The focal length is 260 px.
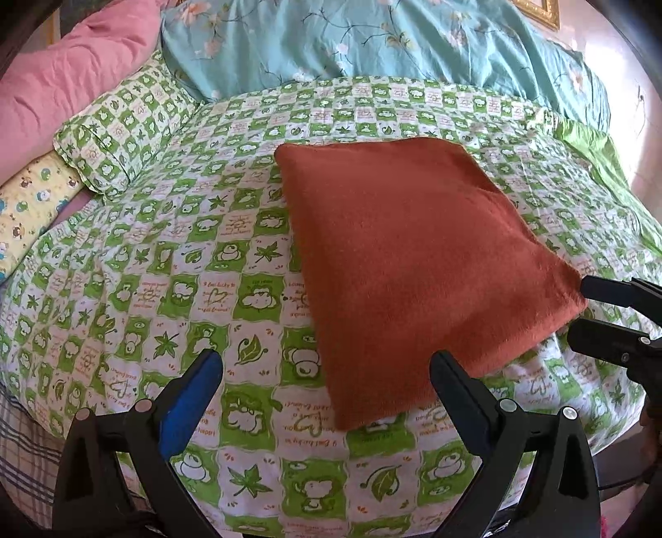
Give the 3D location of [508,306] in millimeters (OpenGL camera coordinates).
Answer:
(134, -20, -152)

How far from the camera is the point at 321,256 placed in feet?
0.59

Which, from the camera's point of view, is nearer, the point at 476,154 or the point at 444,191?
the point at 444,191

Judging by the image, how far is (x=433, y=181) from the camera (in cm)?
23.4

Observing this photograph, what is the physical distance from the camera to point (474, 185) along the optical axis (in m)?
0.23

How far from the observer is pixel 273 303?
0.20 m

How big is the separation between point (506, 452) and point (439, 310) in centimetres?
11.3

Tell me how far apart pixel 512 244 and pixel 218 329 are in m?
0.26

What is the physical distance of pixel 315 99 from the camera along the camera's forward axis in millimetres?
439

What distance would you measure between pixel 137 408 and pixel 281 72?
0.65 metres

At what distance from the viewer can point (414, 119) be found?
0.40m

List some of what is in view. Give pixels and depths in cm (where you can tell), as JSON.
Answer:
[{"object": "green-and-white checked bedsheet", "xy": [173, 289], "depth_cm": 21.1}, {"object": "yellow printed pillow", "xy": [29, 207]}, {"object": "green checked pillow", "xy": [120, 136]}, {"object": "rust-orange cloth", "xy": [413, 256], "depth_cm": 17.4}, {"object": "teal floral quilt", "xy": [372, 45]}, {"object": "pink duvet", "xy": [62, 82]}]

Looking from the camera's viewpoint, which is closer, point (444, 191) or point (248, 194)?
point (444, 191)

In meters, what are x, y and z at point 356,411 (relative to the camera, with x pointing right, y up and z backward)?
(0.017, -0.073, -0.126)

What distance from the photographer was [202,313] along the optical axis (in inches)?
7.66

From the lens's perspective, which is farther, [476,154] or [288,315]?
[476,154]

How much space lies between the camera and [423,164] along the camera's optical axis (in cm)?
25.6

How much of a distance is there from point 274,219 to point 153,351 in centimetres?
17.8
